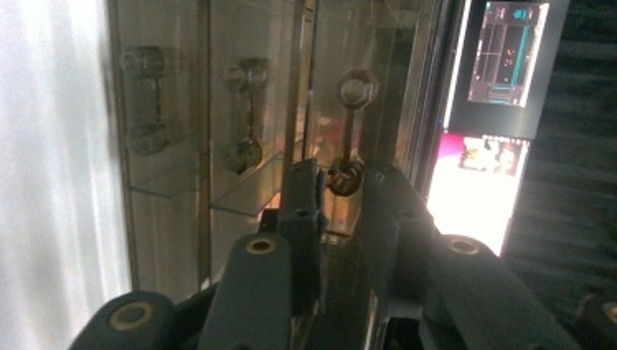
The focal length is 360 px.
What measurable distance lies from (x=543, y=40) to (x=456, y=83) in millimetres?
335

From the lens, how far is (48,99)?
0.337ft

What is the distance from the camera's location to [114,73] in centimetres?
12.2

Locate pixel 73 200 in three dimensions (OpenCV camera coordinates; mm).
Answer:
(-78, 8, 117)

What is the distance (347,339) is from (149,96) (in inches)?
4.03

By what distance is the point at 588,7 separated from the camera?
1.587 meters

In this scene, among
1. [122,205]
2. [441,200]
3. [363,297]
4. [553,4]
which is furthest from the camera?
[441,200]

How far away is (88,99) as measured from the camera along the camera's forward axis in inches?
4.54

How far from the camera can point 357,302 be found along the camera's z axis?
115mm

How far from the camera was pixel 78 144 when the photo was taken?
11.5cm

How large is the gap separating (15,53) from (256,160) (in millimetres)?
71

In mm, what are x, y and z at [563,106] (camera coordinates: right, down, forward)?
(1226, -330, 1721)

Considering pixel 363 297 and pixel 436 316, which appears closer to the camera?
pixel 436 316

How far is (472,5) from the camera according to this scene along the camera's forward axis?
4.501 feet

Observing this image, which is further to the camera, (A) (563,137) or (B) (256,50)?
(A) (563,137)

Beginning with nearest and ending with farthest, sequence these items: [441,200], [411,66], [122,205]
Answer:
[411,66] → [122,205] → [441,200]

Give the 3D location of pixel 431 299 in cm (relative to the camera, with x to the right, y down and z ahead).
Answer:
(2.3, 2.4, 6.9)

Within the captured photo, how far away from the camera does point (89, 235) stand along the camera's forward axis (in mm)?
126

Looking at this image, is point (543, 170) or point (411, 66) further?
point (543, 170)

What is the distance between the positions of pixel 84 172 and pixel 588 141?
85.54 inches

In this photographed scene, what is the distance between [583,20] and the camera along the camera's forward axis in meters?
1.605

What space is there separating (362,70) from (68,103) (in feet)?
0.294

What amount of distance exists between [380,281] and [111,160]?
0.104 m
